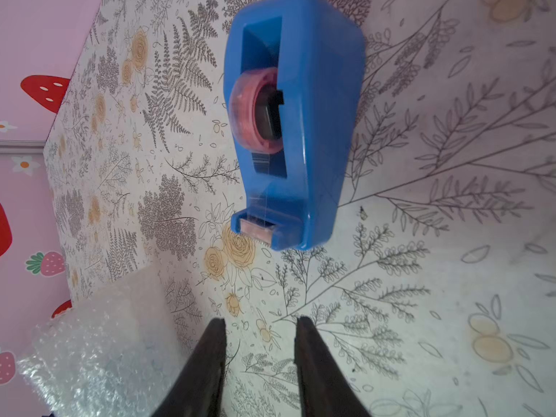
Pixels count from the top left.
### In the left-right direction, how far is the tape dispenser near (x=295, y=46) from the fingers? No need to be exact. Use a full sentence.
The sideways correction needed to align the end effector with the tape dispenser is 14 millimetres right.

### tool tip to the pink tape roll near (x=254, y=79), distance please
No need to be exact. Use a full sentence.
The Euclidean distance from the gripper fingertips to the pink tape roll is 100 millimetres.

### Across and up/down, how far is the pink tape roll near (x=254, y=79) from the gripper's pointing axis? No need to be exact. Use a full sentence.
It's 3 millimetres left and 82 millimetres up in the gripper's frame.

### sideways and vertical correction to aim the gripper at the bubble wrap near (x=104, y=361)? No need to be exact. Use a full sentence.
To aim the arm at the bubble wrap, jog it 124 millimetres left and 110 millimetres down.

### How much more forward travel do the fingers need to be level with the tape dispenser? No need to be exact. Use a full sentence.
To be level with the tape dispenser, the gripper must still advance 51 millimetres.

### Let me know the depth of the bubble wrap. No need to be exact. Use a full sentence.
The distance from the camera to the bubble wrap is 194 millimetres.

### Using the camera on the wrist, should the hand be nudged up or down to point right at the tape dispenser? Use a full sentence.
Pointing the TCP at the tape dispenser means moving it in the image up.

